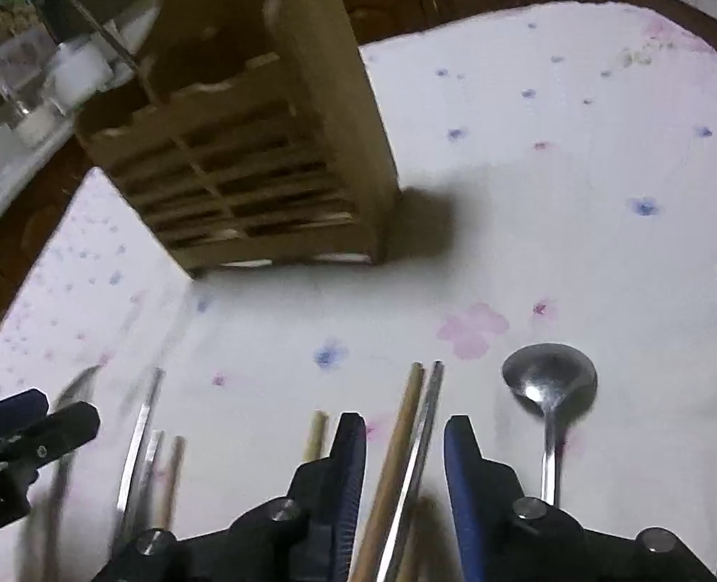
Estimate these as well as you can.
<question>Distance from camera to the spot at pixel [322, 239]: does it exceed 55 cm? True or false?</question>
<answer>false</answer>
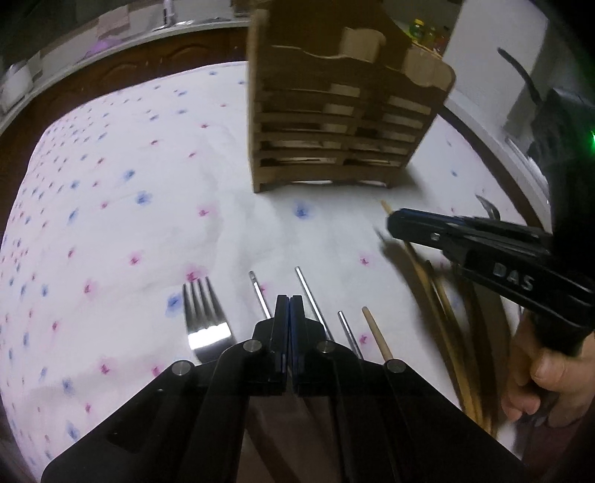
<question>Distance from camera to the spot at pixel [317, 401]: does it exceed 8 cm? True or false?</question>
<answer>true</answer>
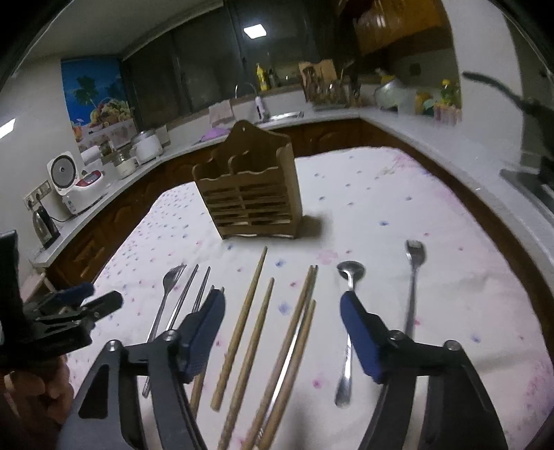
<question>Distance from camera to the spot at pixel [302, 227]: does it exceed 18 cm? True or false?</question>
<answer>true</answer>
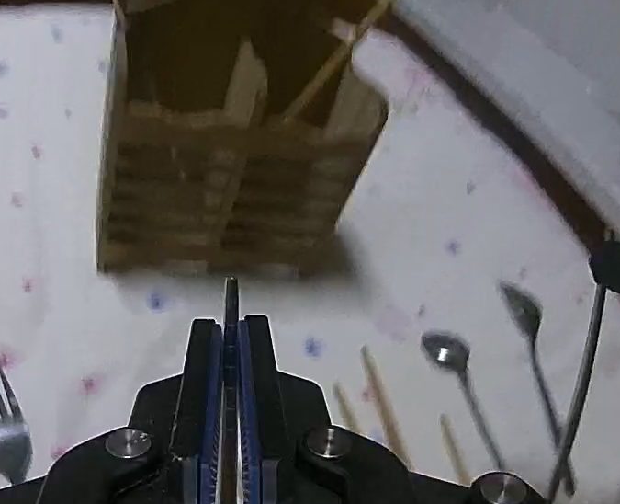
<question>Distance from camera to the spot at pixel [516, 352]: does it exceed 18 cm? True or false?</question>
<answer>true</answer>
